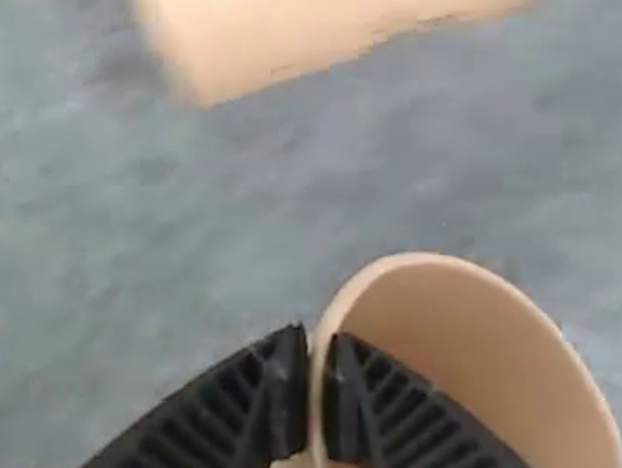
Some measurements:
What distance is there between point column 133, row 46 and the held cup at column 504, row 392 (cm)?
About 14.8 cm.
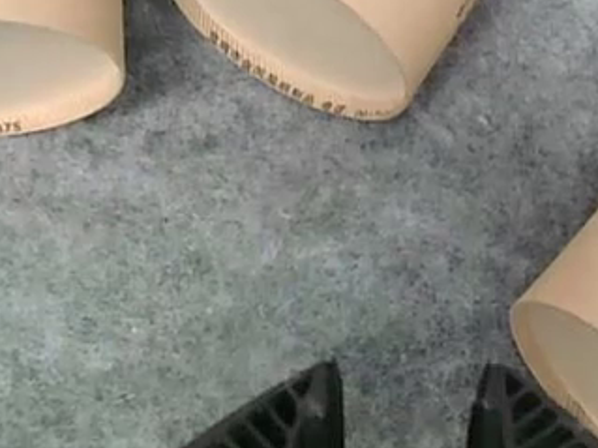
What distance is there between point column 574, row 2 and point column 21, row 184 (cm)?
About 13.2 cm.
